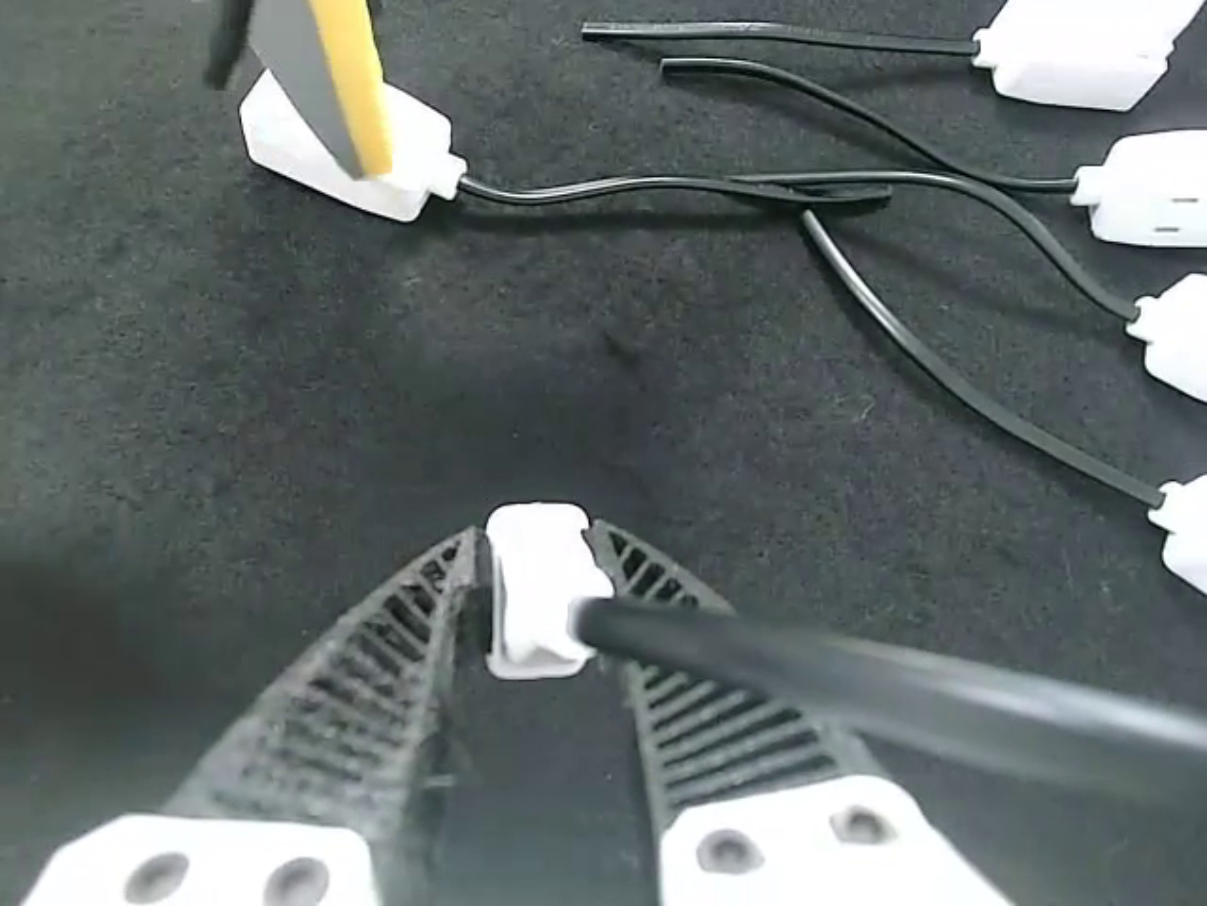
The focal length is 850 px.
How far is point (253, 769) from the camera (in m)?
0.085
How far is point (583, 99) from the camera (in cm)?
25.8
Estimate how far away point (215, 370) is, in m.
0.212
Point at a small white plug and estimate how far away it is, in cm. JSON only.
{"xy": [1183, 510], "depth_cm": 21.4}
